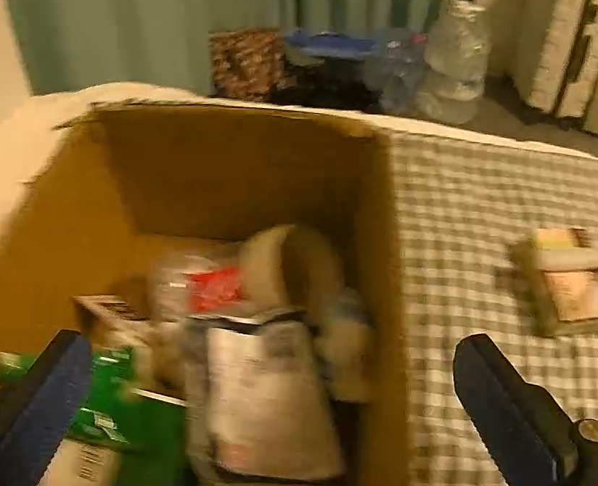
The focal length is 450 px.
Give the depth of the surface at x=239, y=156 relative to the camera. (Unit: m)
0.311
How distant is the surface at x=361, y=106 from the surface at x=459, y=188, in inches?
44.1
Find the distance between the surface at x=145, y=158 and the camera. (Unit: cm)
32.0
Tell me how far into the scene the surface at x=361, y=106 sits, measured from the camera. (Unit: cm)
149.6
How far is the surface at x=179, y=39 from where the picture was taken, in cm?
102.5
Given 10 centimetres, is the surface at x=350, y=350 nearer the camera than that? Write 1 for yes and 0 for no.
0
